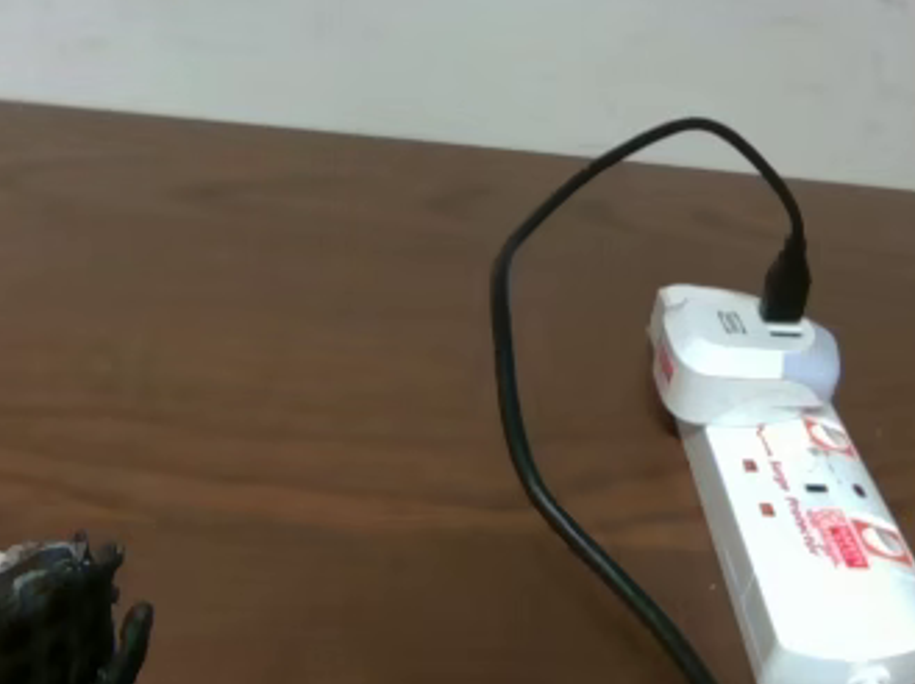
Input: Please report the distance between the fingertips and the white adapter at (844, 624). Roughly is fine. Reply in plain English.
Output: The white adapter at (844, 624) lies roughly 209 millimeters from the fingertips.
